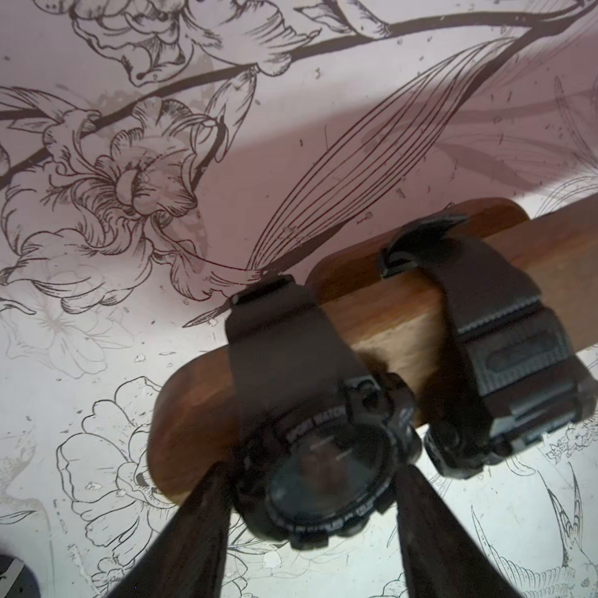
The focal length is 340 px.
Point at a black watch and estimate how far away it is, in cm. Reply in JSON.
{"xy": [328, 434], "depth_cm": 7.9}
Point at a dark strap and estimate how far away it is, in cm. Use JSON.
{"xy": [291, 358], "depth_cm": 8.6}
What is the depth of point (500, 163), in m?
0.19
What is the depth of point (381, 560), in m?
0.23
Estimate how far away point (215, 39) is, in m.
0.15
